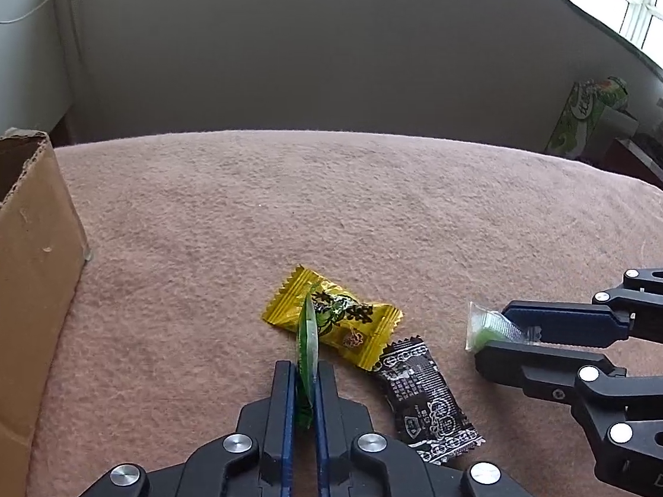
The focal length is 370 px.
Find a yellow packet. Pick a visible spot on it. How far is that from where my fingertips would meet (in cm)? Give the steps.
Where the fingertips would meet: at (303, 373), depth ≈ 13.1 cm
Yellow packet: at (355, 327), depth ≈ 13.3 cm
Ahead = object depth - fingertip depth = 13.3 - 13.1 = 0.2 cm
Right of the fingertips ≈ 1.9 cm
Down from the fingertips ≈ -1.7 cm
Distance = sqrt(ahead^2 + right^2 + down^2) = sqrt(0.2^2 + 1.9^2 + (-1.7)^2) = 2.6 cm
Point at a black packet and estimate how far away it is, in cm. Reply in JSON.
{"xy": [434, 426], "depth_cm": 11.1}
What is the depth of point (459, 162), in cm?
23.2
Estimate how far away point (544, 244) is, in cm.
18.9
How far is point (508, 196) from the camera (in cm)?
21.5
